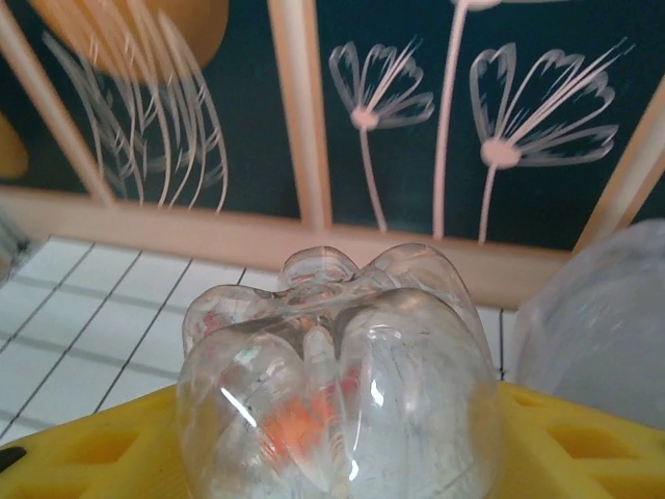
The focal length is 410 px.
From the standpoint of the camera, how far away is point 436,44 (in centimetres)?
37.3

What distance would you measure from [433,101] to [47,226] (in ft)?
2.316

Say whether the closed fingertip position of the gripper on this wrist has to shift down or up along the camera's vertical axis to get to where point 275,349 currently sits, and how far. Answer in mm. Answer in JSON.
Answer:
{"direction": "up", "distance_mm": 19}

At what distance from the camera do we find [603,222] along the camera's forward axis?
0.468 meters

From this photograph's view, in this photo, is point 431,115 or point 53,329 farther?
point 53,329

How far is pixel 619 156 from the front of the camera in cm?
40.8

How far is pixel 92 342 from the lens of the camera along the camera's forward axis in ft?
1.957

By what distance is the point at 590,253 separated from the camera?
0.272 metres

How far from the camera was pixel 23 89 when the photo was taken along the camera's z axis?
0.523m

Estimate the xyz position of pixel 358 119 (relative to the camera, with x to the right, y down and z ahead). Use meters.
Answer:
(0.029, -0.146, 0.445)

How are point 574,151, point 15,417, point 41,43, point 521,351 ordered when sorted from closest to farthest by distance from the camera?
point 521,351 → point 574,151 → point 41,43 → point 15,417

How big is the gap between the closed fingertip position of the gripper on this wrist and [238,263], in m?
0.611

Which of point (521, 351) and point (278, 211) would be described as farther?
point (278, 211)

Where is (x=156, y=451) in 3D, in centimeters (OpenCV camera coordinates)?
(-2.8, 3.1, 6.5)

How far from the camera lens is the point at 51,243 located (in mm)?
748

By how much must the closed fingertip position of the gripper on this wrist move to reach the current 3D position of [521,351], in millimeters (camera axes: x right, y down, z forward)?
(110, 24, 148)

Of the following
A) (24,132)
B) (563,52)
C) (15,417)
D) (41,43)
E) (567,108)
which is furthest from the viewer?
(24,132)

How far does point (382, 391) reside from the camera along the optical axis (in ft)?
0.201

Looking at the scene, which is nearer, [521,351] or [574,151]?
[521,351]

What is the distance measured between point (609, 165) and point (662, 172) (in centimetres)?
5.0

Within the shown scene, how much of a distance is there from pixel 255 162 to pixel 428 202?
0.733ft

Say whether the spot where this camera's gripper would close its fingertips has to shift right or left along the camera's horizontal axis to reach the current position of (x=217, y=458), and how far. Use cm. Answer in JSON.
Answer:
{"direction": "left", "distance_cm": 1.8}

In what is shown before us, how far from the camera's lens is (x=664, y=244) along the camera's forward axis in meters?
0.270

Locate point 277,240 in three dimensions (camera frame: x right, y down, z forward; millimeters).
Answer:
(-82, -20, 619)

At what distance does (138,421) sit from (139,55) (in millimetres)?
486

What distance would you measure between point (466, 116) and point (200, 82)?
0.292 m

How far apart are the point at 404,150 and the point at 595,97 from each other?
0.185 metres
